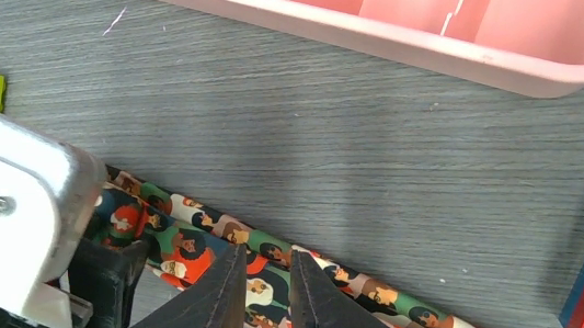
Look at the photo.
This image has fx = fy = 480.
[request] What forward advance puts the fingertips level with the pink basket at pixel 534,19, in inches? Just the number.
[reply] 4.7
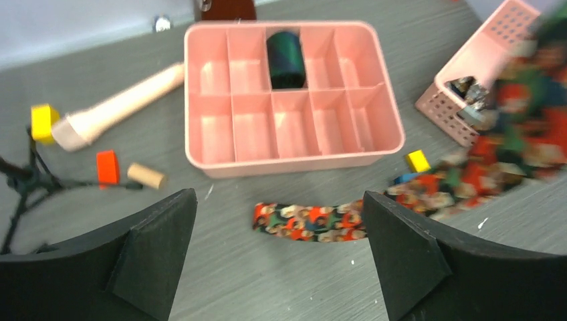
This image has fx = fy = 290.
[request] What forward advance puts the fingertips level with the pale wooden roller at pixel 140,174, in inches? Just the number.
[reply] 6.8
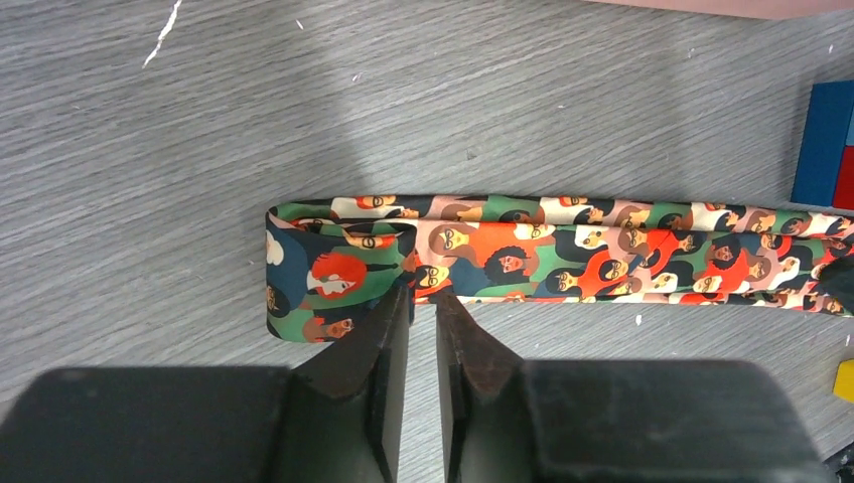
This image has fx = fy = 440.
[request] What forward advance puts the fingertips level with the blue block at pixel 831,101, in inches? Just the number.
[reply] 4.6
